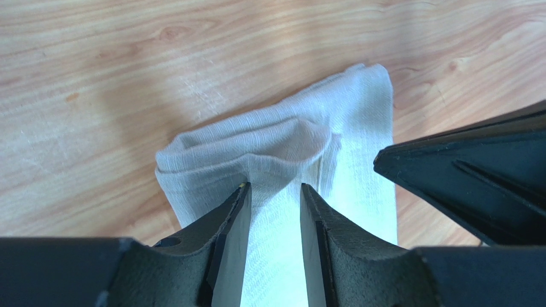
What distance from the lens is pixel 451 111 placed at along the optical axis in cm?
25.2

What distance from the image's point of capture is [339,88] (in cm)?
16.9

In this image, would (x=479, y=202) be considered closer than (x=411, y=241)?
Yes

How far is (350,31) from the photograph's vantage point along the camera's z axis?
0.17 m

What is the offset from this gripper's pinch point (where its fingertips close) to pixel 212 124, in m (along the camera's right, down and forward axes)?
(-0.033, -0.036, -0.005)

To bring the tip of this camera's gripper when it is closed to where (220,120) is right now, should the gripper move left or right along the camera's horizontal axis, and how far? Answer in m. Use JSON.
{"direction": "left", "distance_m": 0.029}

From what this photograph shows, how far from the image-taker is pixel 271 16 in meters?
0.14

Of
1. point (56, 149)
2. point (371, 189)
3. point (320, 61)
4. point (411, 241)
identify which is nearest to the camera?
point (56, 149)

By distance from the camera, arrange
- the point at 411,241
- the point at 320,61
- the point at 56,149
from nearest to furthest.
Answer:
the point at 56,149 → the point at 320,61 → the point at 411,241

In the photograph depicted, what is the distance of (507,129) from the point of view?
111mm

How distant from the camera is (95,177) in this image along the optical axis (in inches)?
4.91

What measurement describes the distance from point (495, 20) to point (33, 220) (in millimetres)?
359

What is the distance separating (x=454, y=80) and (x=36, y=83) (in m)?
0.28

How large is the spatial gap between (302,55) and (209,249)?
0.414 feet

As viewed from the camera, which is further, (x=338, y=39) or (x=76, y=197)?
(x=338, y=39)

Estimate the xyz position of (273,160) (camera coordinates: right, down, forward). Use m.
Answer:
(-0.002, 0.002, 0.150)

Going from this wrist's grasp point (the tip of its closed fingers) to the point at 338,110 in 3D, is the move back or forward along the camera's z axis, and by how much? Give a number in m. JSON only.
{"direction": "forward", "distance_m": 0.023}

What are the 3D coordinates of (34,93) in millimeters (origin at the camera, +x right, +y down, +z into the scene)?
(-94, -24, 106)

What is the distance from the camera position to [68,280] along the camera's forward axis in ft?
0.10

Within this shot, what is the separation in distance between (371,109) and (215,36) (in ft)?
0.36

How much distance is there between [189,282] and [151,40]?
0.11 meters

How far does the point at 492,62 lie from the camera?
0.863 feet

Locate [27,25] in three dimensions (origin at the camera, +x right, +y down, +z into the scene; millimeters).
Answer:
(-91, -48, 100)

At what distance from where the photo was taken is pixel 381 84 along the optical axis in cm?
18.3

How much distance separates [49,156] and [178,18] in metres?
0.08

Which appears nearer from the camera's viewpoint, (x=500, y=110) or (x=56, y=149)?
(x=56, y=149)

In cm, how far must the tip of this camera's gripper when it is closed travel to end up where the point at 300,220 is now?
2.9
